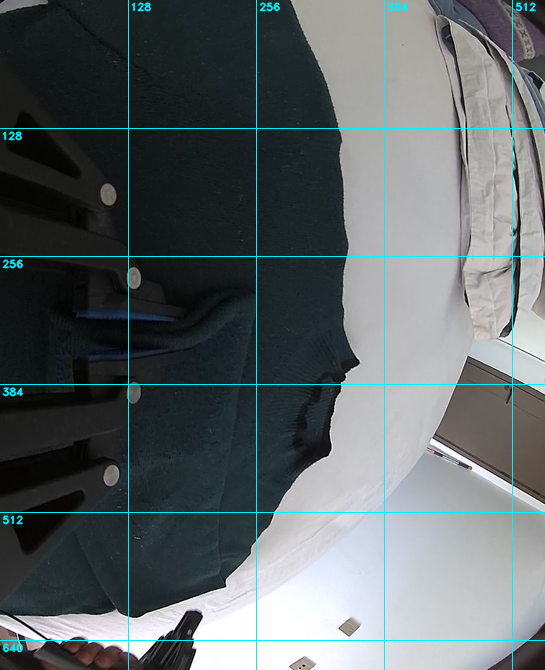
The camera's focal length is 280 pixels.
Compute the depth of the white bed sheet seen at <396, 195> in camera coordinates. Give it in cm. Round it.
about 21 cm
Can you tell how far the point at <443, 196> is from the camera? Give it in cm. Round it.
about 29 cm
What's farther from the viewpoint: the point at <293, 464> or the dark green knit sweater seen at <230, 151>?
the point at <293, 464>
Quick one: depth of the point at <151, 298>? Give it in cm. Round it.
about 9 cm
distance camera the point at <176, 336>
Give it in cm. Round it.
about 10 cm
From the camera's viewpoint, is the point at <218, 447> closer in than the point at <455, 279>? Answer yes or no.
yes
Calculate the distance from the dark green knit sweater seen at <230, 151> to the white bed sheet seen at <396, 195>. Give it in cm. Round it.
about 18 cm
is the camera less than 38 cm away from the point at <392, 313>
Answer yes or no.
yes
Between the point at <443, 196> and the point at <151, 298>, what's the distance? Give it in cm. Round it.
about 39 cm
